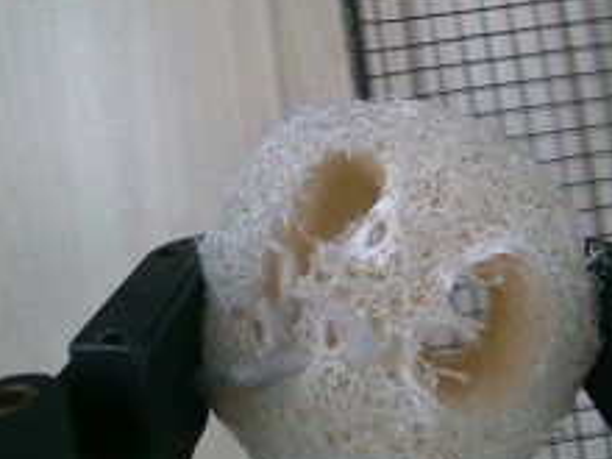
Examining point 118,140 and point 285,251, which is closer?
point 285,251

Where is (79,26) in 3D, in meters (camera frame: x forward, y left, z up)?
(0.295, 0.108, 0.097)

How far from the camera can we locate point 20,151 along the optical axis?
11.46 inches

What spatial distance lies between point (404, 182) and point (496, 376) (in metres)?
0.03

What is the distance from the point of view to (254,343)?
0.08 meters

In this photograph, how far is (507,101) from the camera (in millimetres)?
285

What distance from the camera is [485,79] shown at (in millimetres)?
287

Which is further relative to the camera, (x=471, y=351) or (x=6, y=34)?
(x=6, y=34)

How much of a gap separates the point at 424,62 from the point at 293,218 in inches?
9.27

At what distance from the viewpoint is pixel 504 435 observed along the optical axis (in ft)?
0.24

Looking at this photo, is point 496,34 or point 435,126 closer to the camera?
point 435,126

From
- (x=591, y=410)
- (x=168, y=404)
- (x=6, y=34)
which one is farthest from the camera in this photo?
(x=6, y=34)

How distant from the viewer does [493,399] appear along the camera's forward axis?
0.07 m

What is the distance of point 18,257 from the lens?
0.943 feet

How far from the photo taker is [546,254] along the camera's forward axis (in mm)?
74

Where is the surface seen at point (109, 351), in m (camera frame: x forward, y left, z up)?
(0.065, 0.021, -0.013)

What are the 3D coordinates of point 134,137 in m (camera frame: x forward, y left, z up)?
(0.290, 0.080, 0.043)

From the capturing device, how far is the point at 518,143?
283 millimetres

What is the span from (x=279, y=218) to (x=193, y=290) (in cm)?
1.6

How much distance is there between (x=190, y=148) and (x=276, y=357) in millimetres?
226

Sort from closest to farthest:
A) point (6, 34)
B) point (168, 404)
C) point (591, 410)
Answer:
point (168, 404), point (591, 410), point (6, 34)

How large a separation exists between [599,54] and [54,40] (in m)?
0.26

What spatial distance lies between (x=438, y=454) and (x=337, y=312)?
21 mm
